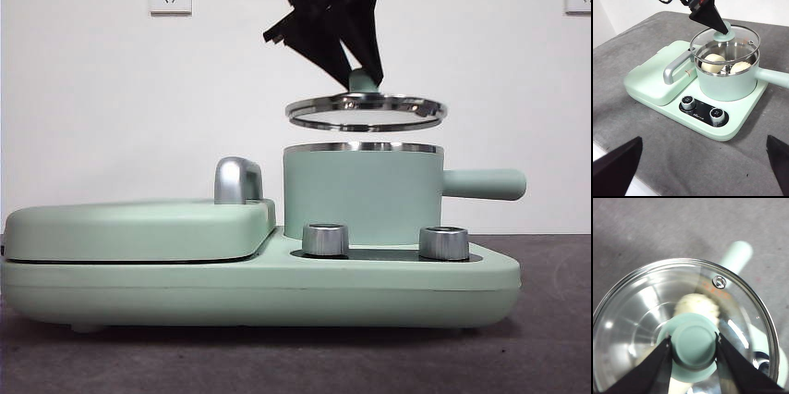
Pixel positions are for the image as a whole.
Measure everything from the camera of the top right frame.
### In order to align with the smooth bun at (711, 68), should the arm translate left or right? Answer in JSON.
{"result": "right"}

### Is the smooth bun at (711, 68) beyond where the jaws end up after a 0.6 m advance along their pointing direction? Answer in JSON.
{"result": false}

